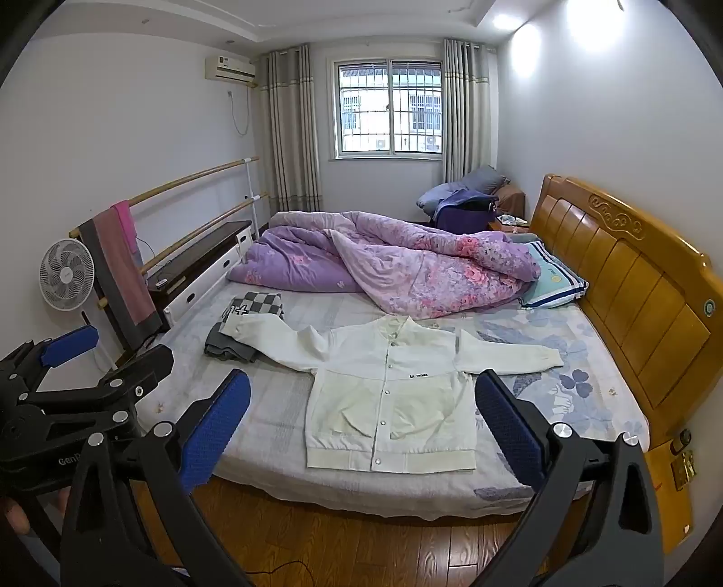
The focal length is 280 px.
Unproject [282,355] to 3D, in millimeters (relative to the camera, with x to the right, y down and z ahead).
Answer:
(-294, 227, 984)

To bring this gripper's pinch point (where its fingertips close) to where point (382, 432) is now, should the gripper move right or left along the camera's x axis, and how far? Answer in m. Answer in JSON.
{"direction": "right", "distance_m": 0.057}

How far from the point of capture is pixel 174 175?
6.560ft

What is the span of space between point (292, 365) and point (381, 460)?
47.2cm

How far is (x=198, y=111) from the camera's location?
6.776 ft

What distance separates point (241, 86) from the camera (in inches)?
103.41

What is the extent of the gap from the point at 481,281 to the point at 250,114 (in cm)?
365.8

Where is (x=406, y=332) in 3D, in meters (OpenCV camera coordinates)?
(0.177, 0.154, 1.097)

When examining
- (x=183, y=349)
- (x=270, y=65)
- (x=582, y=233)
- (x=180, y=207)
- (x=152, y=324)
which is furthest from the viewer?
(x=270, y=65)

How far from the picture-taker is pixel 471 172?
2.874 meters

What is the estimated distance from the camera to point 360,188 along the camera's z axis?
3510 millimetres

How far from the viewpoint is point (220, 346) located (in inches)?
38.21

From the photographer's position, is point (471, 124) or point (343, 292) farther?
point (471, 124)

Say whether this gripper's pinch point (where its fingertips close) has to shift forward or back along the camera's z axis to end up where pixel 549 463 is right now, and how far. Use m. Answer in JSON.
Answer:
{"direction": "back", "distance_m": 0.059}

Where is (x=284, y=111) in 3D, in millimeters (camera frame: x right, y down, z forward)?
(-1034, -2397, 3006)

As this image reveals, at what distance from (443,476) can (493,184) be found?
272.7cm

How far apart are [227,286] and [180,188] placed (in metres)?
1.533

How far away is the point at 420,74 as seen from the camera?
8.897 ft

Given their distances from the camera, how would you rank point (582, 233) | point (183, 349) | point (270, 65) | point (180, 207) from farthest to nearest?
point (270, 65)
point (180, 207)
point (582, 233)
point (183, 349)

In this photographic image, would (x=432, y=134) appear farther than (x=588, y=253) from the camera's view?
Yes

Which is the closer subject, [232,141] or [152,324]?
[152,324]

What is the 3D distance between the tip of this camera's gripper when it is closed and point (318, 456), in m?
0.681

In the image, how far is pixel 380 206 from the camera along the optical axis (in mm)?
3557

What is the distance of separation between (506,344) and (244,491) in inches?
50.35

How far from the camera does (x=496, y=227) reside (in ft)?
7.251

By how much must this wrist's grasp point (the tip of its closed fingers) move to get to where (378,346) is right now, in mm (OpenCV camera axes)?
(59, 164, 915)

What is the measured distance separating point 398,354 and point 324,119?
332.7 centimetres
